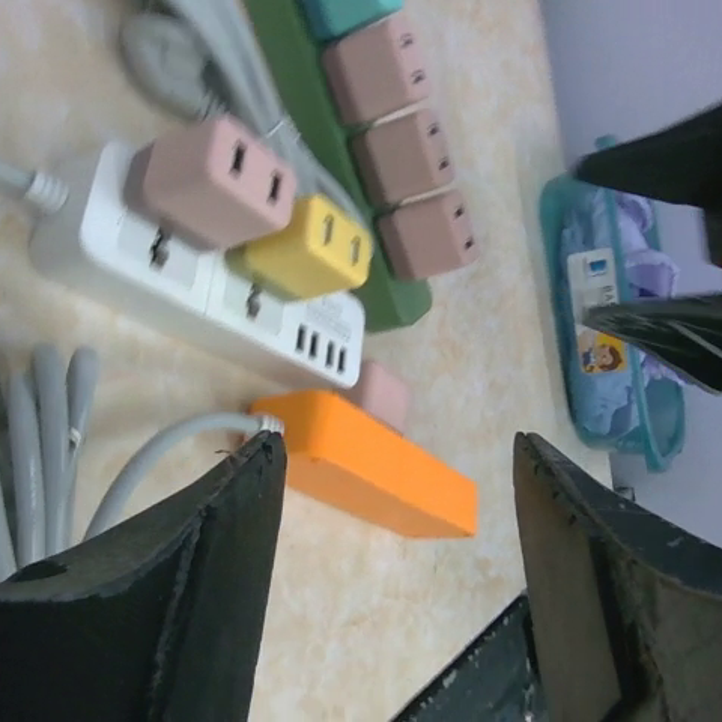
[request] If this shot were printed on clear film and looked at from the front, would the pink plug @ (211, 184) appear on the right or left of the orange socket strip?
[reply] left
[request] If the orange socket strip and the pink plug @ (211, 184) traded places, would the orange socket strip then be on the left or right of the pink plug @ (211, 184) in the photo?
[reply] left
